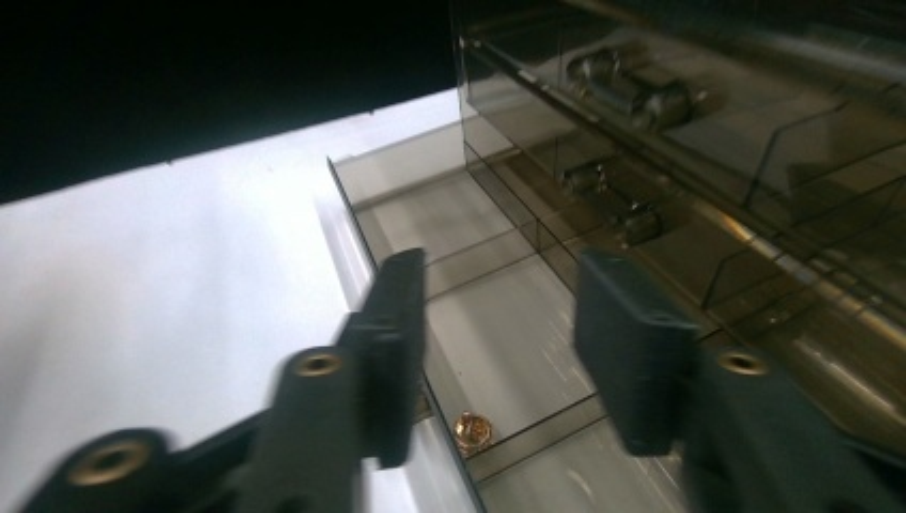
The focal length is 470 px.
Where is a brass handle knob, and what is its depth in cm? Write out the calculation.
Position in the image: (471, 428)
Edges: (473, 413), (473, 454)
Size in the image = 454 − 413 = 41 px
Real size ≈ 1.2 cm
Depth = focal length × real size ÷ size in the image = 470 × 1.2 ÷ 41 = 13.8 cm
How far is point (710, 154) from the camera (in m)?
0.103
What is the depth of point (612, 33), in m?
0.117
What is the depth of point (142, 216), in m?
0.251
